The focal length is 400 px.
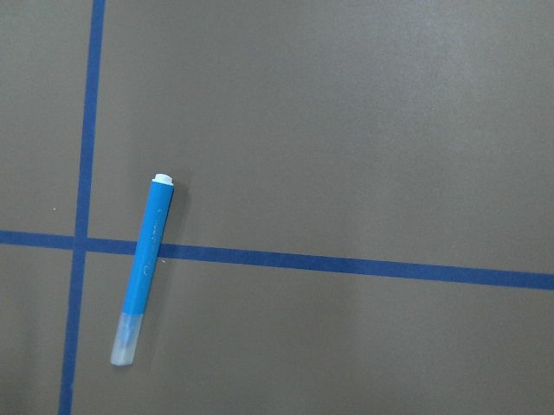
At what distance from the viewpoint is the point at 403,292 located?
0.26 metres

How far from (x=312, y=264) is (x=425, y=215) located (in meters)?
0.08

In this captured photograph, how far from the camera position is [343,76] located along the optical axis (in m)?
0.27

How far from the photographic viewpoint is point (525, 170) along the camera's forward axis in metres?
0.26

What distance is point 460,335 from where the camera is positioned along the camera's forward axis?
0.842 feet

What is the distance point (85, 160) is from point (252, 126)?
127 mm

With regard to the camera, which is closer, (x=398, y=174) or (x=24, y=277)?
(x=398, y=174)

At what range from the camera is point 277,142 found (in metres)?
0.28

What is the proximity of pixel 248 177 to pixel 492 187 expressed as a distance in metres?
0.16

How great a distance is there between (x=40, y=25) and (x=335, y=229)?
27.3cm

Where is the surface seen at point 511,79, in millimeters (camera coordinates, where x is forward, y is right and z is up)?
(260, 153, 83)

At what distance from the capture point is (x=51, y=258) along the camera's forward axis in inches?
11.58

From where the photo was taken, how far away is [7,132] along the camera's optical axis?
0.30 meters

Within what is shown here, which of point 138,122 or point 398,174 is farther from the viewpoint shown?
point 138,122

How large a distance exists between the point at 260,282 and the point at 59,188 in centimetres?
16.5

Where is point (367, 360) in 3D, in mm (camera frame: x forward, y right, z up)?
(263, 59, -102)

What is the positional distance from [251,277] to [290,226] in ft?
0.15

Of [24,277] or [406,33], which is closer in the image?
[406,33]

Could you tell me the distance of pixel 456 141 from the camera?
0.861 ft

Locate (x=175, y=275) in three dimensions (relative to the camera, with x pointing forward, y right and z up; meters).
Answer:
(0.282, -0.072, -0.049)

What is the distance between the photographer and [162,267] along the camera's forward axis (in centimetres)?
28.4
